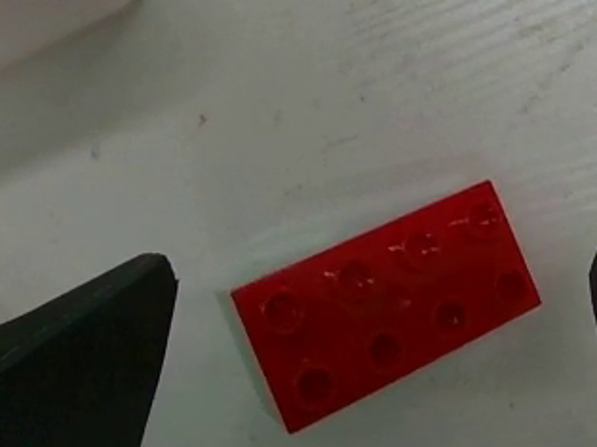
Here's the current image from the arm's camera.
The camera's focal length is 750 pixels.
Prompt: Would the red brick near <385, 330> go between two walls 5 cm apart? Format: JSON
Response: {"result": true}

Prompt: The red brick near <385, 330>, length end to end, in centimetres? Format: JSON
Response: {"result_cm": 6.2}

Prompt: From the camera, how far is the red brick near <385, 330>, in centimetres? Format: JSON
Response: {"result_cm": 15.5}

